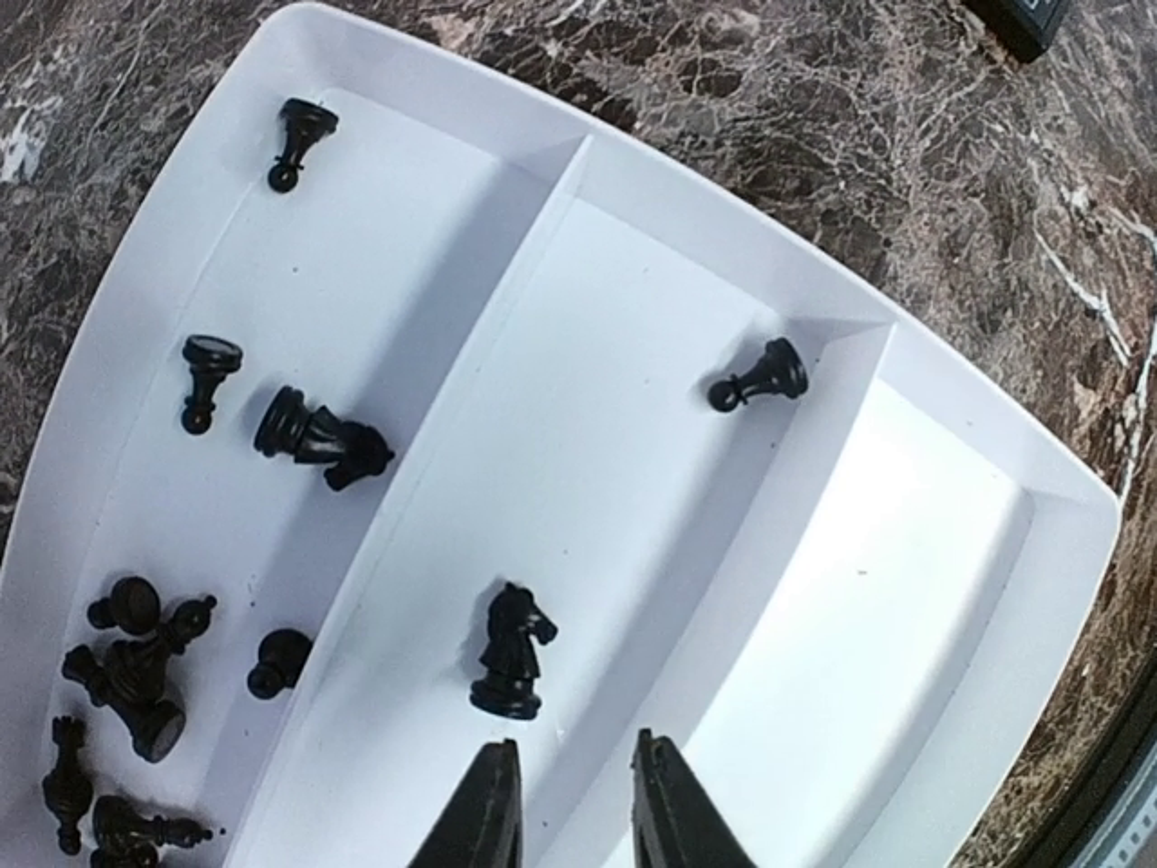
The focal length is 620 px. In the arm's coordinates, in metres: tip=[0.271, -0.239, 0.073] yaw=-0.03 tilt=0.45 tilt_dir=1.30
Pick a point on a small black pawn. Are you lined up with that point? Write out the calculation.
Small black pawn: at (778, 375)
Spot straight below the gripper: (549, 656)
Gap right in the image ~ 0.057 m
Gap up in the image ~ 0.070 m
Image right, in the arm's axes = (cos(yaw), sin(yaw)) = (cos(-0.03), sin(-0.03)) = (1.000, -0.030)
Image up, in the arm's axes = (-sin(yaw), cos(yaw)) = (0.030, 1.000)
Move = gap right * image right + gap up * image up = 0.057 * (1.000, -0.030) + 0.070 * (0.030, 1.000) = (0.059, 0.068) m
New position = tip + move = (0.271, -0.239) + (0.059, 0.068) = (0.330, -0.171) m
Distance to move = sqrt(0.059**2 + 0.068**2) = 0.090 m
Lined up (within 0.02 m)? 0.090 >= 0.02, so no
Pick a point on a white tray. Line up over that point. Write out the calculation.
White tray: at (834, 588)
Spot straight below the gripper: (549, 656)
Gap right in the image ~ 0.079 m
Gap up in the image ~ 0.012 m
Image right, in the arm's axes = (cos(yaw), sin(yaw)) = (cos(-0.03), sin(-0.03)) = (1.000, -0.030)
Image up, in the arm's axes = (-sin(yaw), cos(yaw)) = (0.030, 1.000)
Move = gap right * image right + gap up * image up = 0.079 * (1.000, -0.030) + 0.012 * (0.030, 1.000) = (0.079, 0.010) m
New position = tip + move = (0.271, -0.239) + (0.079, 0.010) = (0.350, -0.229) m
Distance to move = sqrt(0.079**2 + 0.010**2) = 0.080 m
Lined up already (within 0.02 m)? 0.080 >= 0.02, so no
